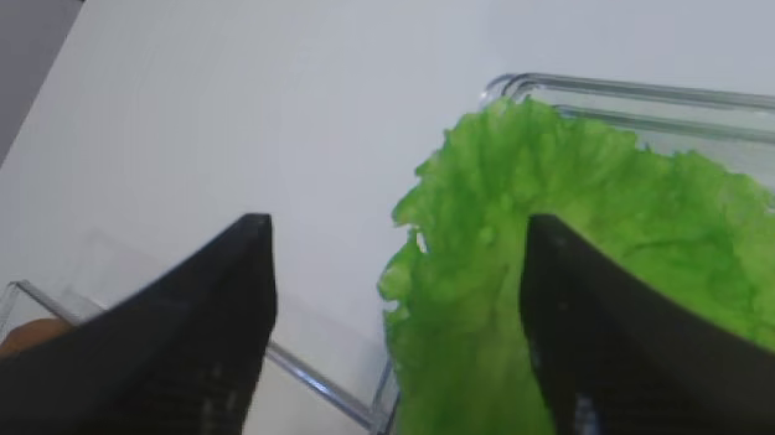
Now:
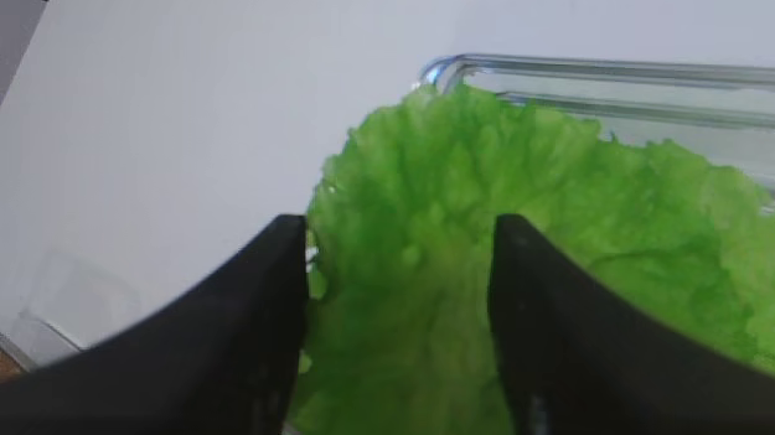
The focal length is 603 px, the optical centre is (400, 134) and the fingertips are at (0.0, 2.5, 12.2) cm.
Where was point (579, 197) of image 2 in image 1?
[617, 195]
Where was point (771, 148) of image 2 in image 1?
out of view
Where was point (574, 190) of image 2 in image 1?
[614, 189]
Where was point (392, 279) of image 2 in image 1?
[471, 252]
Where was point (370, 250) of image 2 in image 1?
[458, 228]
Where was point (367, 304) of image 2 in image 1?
[454, 271]
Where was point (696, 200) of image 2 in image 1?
[714, 200]
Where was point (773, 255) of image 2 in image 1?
out of view
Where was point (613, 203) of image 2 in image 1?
[645, 201]
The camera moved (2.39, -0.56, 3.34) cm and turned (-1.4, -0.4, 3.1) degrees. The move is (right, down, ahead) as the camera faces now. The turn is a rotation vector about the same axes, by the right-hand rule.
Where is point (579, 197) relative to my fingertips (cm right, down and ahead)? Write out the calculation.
Same point in image 1: (617, 195)
Lens distortion: small
Corrected for the turn = (617, 195) rotated by (1.4, 0.4, -3.1) degrees = (624, 168)
Parallax in x = 624 - 579 = 45 px
Pixels from centre = 624 - 400 = 224 px
Depth = (focal length · move right - pixels from centre · move ahead) / parallax = (603 · 2.39 - 224 · 3.34) / 45 = (1441.17 - 748.16) / 45 = 693.01 / 45 = 15.4 cm
Right of the camera = (x - centre x) · depth / focal length = (579 - 400) · 15.4 / 603 = 4.6 cm
Down from the camera = (y - centre y) · depth / focal length = (197 - 134) · 15.4 / 603 = 1.6 cm
Offset = (right, down, depth) - fingertips = (4.6, 1.6, 15.4) - (0.0, 2.5, 12.2) = (4.6, -0.9, 3.2) cm
Would the fingertips close on that exact spot? no
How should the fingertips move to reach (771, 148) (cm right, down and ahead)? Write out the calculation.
Same point in image 1: out of view, so can't triangulate
Depth ≈ 14.2 cm
Right of the camera = (x - centre x) · depth / focal length = (771 - 400) · 14.2 / 603 = 8.7 cm
Down from the camera = (y - centre y) · depth / focal length = (148 - 134) · 14.2 / 603 = 0.3 cm
Offset = (right, down, depth) - fingertips = (8.7, 0.3, 14.2) - (0.0, 2.5, 12.2) = (8.7, -2.2, 2.0) cm
Would the fingertips close on that exact spot? no
